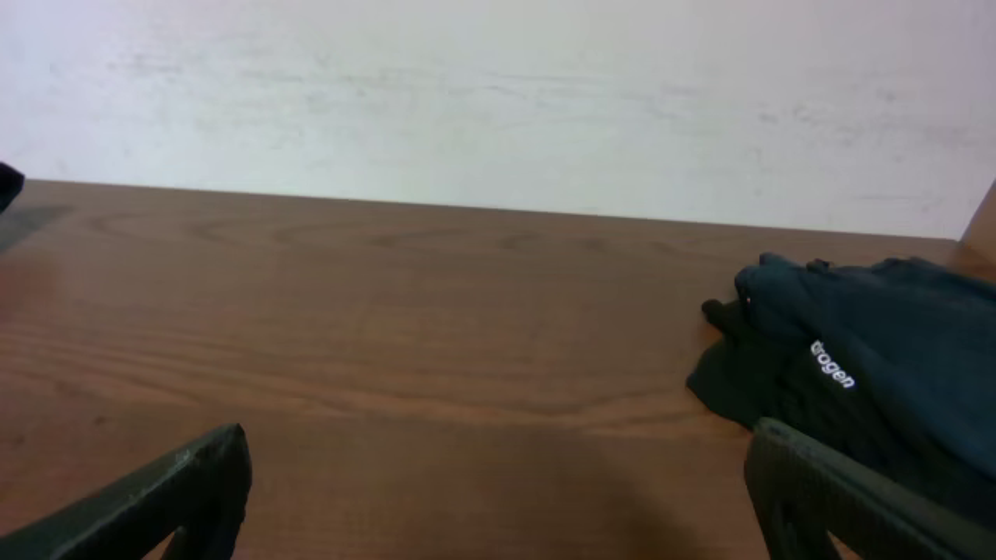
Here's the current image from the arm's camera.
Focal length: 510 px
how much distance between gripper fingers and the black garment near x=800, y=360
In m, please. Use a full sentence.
The separation between the fingertips and the black garment near x=800, y=360 measures 0.315 m.
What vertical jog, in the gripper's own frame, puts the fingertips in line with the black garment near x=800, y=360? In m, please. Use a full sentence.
The TCP, moving up or down in gripper coordinates to center on the black garment near x=800, y=360, needs to go 0.117 m down.
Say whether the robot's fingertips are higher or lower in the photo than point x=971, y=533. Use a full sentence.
In the photo, the robot's fingertips appear higher than point x=971, y=533.
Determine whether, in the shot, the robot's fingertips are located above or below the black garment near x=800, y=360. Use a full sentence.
The robot's fingertips appear below the black garment near x=800, y=360 in the shot.
